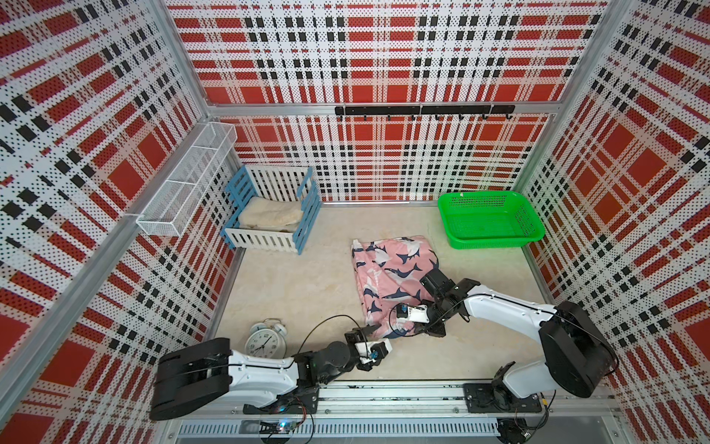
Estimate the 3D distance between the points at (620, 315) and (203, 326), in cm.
125.7
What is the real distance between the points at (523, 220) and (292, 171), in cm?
96.5
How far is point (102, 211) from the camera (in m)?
0.573
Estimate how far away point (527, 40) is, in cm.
78.1
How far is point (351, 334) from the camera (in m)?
0.715
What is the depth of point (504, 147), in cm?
105.7
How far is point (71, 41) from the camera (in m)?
0.518
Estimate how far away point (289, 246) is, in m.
1.041
